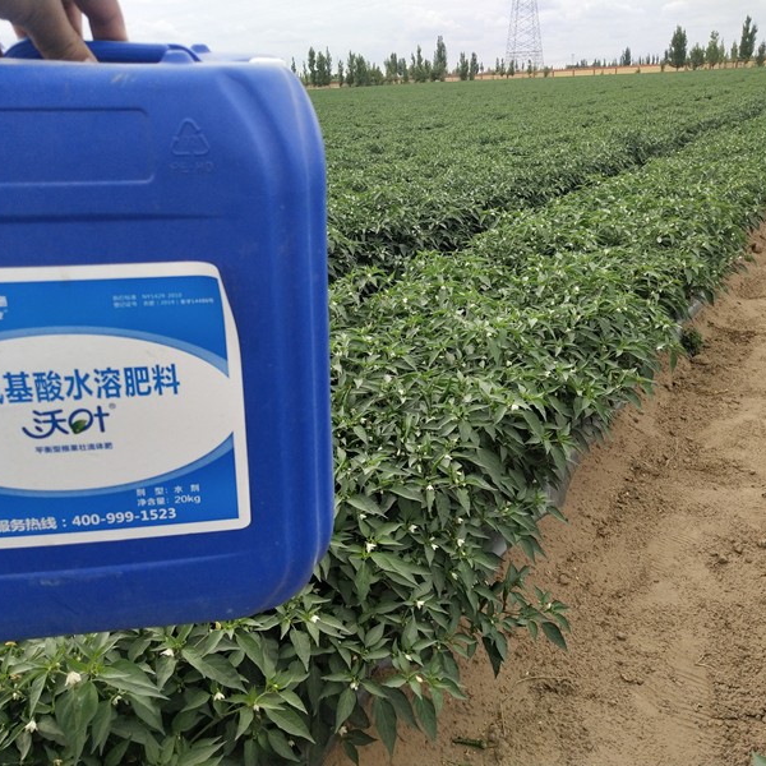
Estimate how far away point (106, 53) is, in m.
0.545
